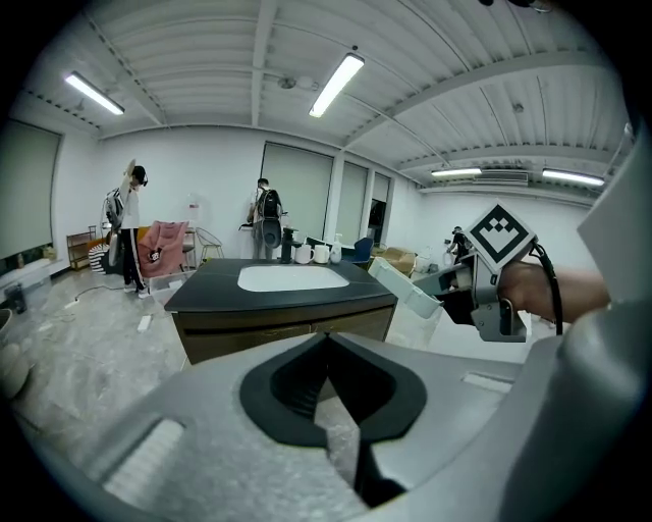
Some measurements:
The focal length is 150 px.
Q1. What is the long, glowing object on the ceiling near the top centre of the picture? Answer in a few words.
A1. A fluorescent ceiling light

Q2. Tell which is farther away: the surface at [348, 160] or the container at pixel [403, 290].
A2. The surface at [348, 160], by depth.

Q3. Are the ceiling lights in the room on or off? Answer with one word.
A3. On

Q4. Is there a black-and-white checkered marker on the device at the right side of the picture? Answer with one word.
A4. Yes

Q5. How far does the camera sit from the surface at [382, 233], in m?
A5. Its depth is about 4.42 metres.

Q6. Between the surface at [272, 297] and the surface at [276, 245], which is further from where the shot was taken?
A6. The surface at [276, 245] is farther.

